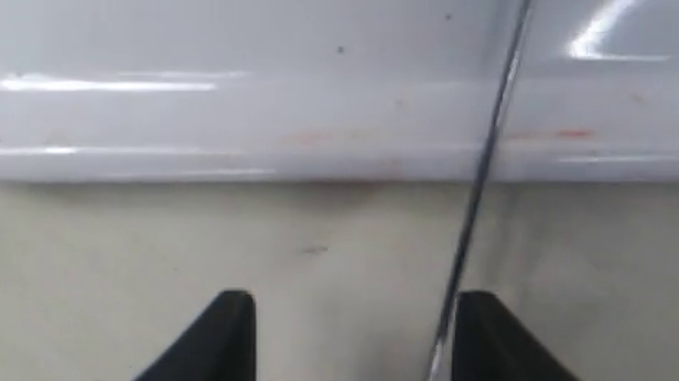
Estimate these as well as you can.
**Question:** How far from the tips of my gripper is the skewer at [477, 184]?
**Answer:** 4.0 cm

